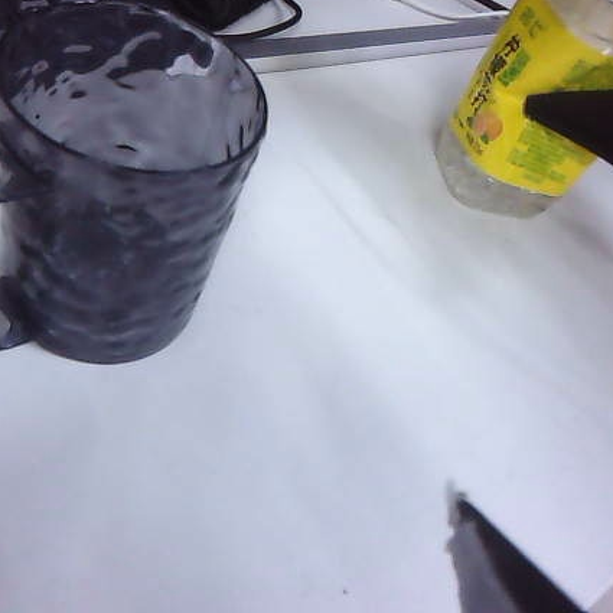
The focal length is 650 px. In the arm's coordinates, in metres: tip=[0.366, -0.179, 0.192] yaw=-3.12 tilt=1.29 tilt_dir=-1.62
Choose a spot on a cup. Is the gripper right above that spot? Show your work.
Cup: pixel (124, 137)
Spot straight below the gripper: below the image
Gap right in the image ≈ -0.029 m
Gap up in the image ≈ 0.139 m
Image right, in the arm's axes = (cos(yaw), sin(yaw)) = (cos(-3.12), sin(-3.12)) = (-1.000, -0.022)
Image up, in the arm's axes = (-sin(yaw), cos(yaw)) = (0.022, -1.000)
Move = gap right × image right + gap up × image up = -0.029 × (-1.000, -0.022) + 0.139 × (0.022, -1.000) = (0.032, -0.138) m
Target = tip + move = (0.366, -0.179) + (0.032, -0.138) = (0.398, -0.317) m
Length of the move = √(0.032² + (-0.138)²) = 0.142 m
Lined up (within 0.02 m)? 0.142 ≥ 0.02, so no
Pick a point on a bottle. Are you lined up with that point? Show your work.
Bottle: pixel (589, 25)
Spot straight below the gripper: below the image
Gap right in the image ≈ 0.140 m
Gap up in the image ≈ 0.219 m
Image right, in the arm's axes = (cos(yaw), sin(yaw)) = (cos(-3.12), sin(-3.12)) = (-1.000, -0.022)
Image up, in the arm's axes = (-sin(yaw), cos(yaw)) = (0.022, -1.000)
Move = gap right × image right + gap up × image up = 0.140 × (-1.000, -0.022) + 0.219 × (0.022, -1.000) = (-0.135, -0.222) m
Target = tip + move = (0.366, -0.179) + (-0.135, -0.222) = (0.231, -0.401) m
Length of the move = √((-0.135)² + (-0.222)²) = 0.260 m
Lined up (within 0.02 m)? 0.260 ≥ 0.02, so no
